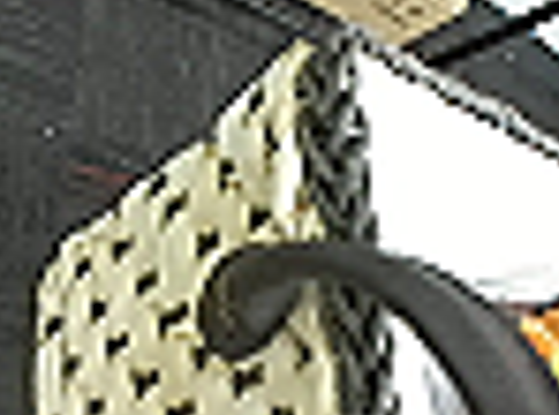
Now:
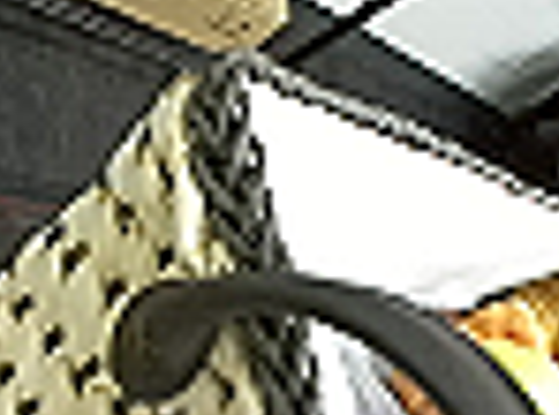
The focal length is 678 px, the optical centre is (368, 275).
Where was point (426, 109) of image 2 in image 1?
[555, 104]
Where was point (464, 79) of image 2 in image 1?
out of view
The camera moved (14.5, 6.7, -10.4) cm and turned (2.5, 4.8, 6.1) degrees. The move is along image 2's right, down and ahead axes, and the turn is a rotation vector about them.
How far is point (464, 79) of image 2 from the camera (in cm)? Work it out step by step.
Match in image 1: out of view, so can't triangulate
Depth ≈ 202.3 cm
